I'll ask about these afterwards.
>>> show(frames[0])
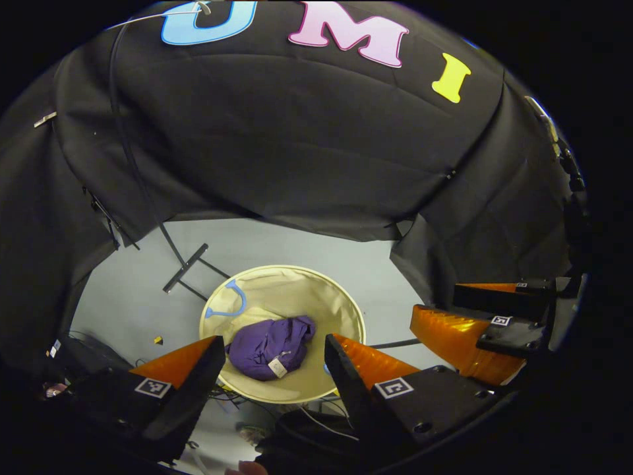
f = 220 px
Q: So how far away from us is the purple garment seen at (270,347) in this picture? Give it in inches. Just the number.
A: 17.6
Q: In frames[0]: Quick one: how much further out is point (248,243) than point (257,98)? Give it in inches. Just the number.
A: 17.0
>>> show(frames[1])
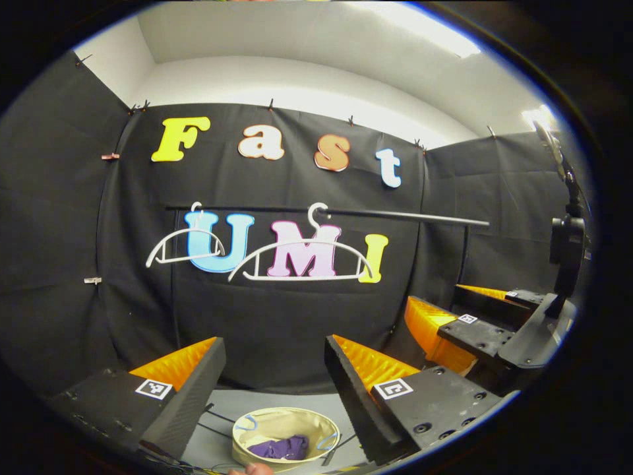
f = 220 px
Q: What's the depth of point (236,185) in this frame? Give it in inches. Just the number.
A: 36.3
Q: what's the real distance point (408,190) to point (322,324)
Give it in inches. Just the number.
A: 40.9
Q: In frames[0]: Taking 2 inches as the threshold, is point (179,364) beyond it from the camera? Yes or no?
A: yes
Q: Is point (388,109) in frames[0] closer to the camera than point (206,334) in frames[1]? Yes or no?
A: yes
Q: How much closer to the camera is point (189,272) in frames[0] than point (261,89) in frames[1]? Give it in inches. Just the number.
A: 15.9
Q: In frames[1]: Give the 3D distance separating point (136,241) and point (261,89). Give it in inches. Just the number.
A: 56.3
